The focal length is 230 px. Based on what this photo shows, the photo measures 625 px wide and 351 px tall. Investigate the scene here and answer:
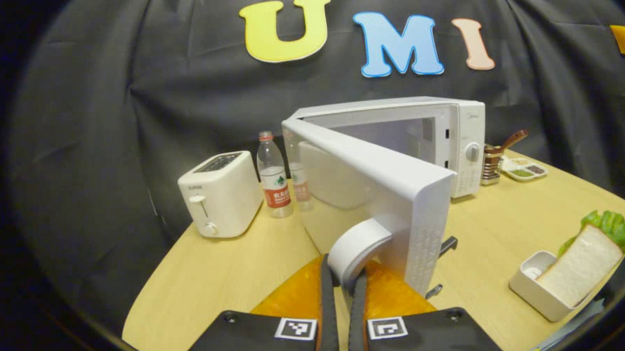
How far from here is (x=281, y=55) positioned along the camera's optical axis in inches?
27.03

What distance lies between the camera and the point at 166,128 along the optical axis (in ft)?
2.473

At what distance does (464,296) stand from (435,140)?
1.202 ft

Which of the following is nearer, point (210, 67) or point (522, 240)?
point (522, 240)

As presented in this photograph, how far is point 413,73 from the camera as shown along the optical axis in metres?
0.718

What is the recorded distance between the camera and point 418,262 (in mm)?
116

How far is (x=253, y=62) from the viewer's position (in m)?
0.687

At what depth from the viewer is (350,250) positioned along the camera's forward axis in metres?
0.119

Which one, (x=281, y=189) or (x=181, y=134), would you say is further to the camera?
(x=181, y=134)

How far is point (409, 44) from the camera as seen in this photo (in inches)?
26.41

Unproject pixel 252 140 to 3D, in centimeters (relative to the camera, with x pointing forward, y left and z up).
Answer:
(80.0, 22.4, 14.4)

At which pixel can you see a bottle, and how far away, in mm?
(273, 176), 556 mm

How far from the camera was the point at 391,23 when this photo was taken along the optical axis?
64.6 cm

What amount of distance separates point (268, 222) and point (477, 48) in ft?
3.808

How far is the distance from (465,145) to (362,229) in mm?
427

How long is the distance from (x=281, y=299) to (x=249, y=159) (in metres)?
0.583

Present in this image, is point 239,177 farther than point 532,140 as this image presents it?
No

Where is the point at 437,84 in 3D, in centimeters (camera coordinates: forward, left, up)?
(72.9, -49.7, 41.1)

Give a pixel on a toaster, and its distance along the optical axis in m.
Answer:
(219, 194), 0.460 m
